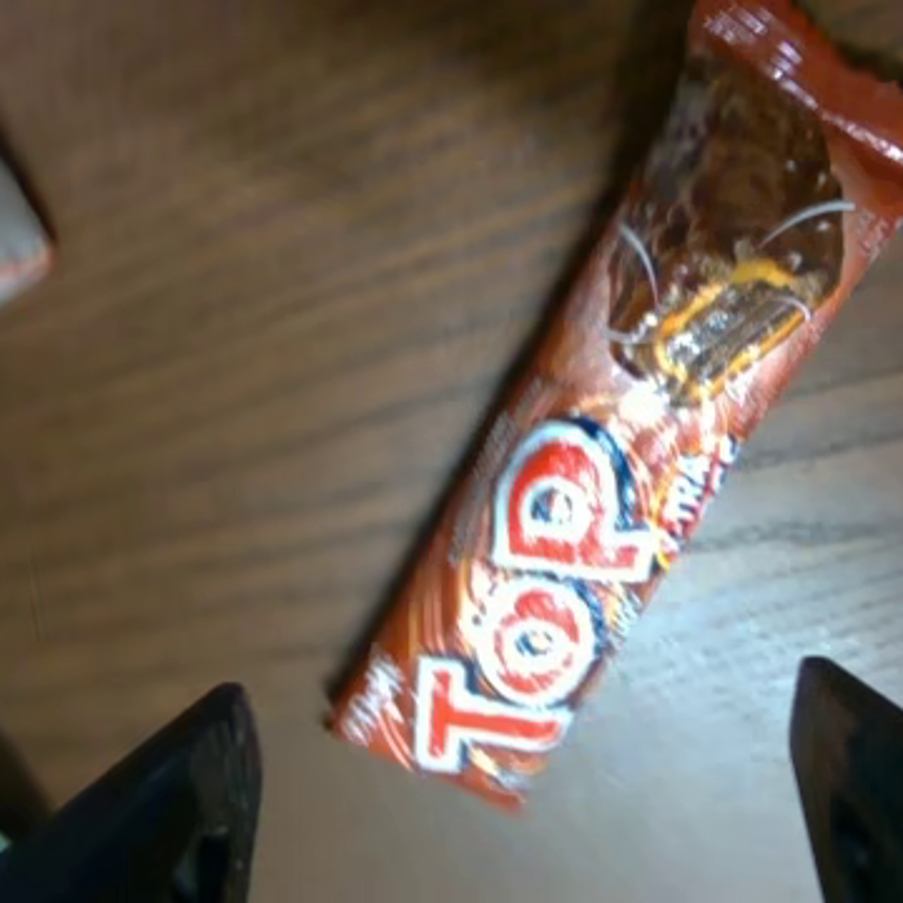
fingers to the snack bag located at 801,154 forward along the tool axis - 0.067 m
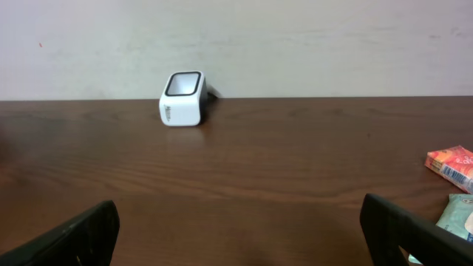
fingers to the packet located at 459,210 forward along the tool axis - 0.134 m
